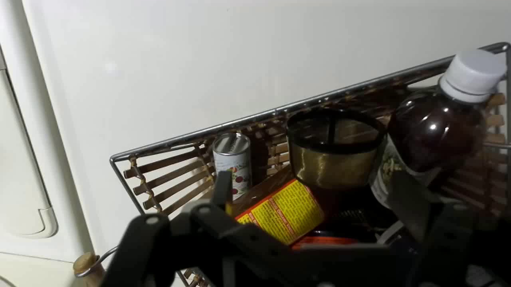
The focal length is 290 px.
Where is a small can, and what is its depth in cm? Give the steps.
Pixel: (232, 164)
Edges: (214, 166), (251, 165)
Apparent size = sqrt((251 - 214)**2 + (166 - 165)**2) = 37 px
Actual size ~ 3.8 cm
Distance from the camera = focal length * actual size / apparent size = 290 * 3.8 / 37 = 29.8 cm
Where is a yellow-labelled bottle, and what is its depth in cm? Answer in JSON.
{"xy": [285, 211], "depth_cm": 27.9}
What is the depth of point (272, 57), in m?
0.292
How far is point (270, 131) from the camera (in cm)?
31.5
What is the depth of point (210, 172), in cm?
34.1
